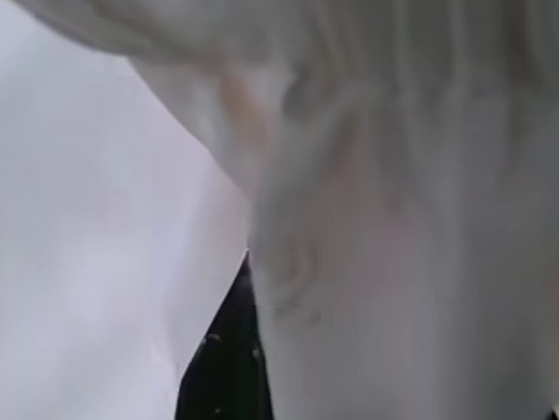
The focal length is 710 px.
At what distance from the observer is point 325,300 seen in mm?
62

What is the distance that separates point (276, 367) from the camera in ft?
0.207

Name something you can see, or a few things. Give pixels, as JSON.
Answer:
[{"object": "shorts", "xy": [409, 2]}]

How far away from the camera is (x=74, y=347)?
188mm

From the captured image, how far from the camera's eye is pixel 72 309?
0.637ft

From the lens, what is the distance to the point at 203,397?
6.3cm
